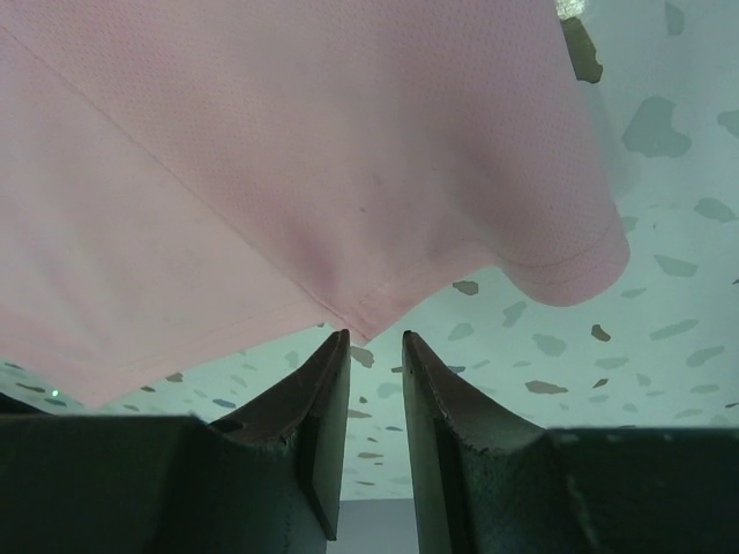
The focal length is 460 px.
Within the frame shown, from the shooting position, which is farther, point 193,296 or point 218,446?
point 193,296

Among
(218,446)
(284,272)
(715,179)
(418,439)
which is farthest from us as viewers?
(284,272)

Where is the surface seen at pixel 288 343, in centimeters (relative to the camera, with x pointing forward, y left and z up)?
(23.4, 4.7, -3.1)

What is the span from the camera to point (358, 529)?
48.4 centimetres

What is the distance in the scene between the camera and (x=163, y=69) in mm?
125

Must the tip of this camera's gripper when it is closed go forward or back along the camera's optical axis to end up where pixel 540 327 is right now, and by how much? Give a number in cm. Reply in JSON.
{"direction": "forward", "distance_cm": 4.9}

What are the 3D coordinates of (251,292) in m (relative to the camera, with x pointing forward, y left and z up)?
(0.203, 0.057, -0.004)

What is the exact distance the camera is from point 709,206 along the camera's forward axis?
14.0 cm

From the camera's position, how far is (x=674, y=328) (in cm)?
18.8

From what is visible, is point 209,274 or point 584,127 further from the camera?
point 209,274

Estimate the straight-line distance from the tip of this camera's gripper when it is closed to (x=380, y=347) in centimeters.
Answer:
7.8

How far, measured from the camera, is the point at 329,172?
14.6 centimetres

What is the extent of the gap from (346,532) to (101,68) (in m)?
0.493

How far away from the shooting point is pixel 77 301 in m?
0.227

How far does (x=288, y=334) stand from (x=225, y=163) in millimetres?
102

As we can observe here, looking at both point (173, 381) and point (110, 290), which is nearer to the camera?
point (110, 290)

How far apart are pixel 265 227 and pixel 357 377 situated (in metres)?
0.118

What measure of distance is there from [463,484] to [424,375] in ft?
0.158

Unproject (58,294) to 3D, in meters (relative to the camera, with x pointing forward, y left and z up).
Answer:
(0.223, 0.159, -0.005)

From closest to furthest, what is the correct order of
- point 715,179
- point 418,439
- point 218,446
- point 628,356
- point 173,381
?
point 218,446 < point 418,439 < point 715,179 < point 628,356 < point 173,381

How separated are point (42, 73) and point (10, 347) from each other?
219 mm

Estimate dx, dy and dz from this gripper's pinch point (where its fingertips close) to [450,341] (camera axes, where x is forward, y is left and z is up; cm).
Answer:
(6.5, -3.5, -0.9)

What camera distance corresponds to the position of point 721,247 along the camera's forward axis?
15.2cm

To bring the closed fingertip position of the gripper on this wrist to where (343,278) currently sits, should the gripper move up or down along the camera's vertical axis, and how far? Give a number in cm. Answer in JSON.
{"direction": "up", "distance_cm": 2.0}

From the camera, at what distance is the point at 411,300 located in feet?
0.590

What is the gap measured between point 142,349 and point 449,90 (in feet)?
0.742

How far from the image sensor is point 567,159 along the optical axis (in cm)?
11.3
